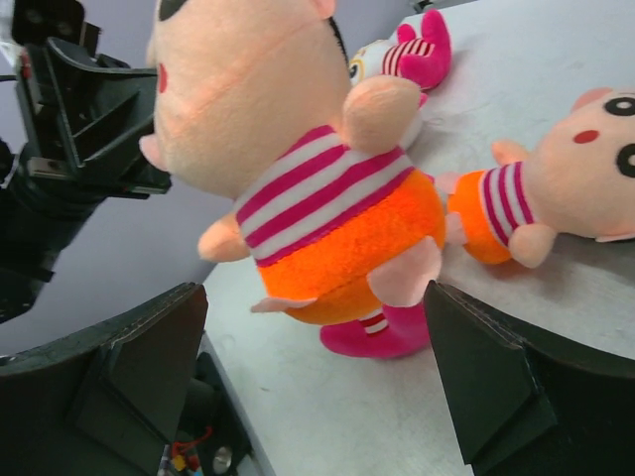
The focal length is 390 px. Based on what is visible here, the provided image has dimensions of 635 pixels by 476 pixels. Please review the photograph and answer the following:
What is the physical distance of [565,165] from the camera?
0.265 metres

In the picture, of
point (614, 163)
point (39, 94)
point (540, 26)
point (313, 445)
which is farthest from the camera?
point (540, 26)

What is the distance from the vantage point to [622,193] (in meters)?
0.246

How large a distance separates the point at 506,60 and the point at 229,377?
0.557m

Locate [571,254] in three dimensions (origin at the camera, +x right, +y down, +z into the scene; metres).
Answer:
(0.211, 0.015, 0.318)

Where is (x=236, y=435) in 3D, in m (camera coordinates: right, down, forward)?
(-0.091, 0.230, 0.448)

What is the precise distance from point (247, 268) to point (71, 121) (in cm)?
45.6

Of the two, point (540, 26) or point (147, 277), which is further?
point (147, 277)

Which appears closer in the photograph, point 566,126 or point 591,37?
point 566,126

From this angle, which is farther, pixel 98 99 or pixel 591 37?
pixel 591 37

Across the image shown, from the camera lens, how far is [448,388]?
0.125 m

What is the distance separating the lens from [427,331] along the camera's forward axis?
331 mm

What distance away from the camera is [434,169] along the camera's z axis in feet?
1.589

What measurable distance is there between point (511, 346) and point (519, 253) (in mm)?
236

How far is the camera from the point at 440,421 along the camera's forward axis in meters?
0.316

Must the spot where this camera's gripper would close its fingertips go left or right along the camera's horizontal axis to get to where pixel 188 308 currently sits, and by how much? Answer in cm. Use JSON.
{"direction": "left", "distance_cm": 4.0}

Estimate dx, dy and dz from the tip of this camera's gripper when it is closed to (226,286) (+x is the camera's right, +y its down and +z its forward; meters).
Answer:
(-0.150, 0.067, 0.525)

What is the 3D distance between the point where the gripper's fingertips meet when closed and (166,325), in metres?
0.055

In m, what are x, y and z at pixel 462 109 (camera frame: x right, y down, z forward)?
(0.192, -0.166, 0.507)

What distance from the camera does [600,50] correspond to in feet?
1.342

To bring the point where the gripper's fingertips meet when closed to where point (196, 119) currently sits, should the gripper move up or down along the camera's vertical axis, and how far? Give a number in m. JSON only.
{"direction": "up", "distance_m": 0.063}

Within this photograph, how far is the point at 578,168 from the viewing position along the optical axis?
0.850 feet

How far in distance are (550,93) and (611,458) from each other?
462 millimetres

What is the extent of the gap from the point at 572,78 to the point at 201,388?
556 mm

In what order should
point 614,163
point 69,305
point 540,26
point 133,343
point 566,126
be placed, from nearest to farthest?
point 133,343, point 614,163, point 566,126, point 540,26, point 69,305

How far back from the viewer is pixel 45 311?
25.45 inches

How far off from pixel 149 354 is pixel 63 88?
0.668ft
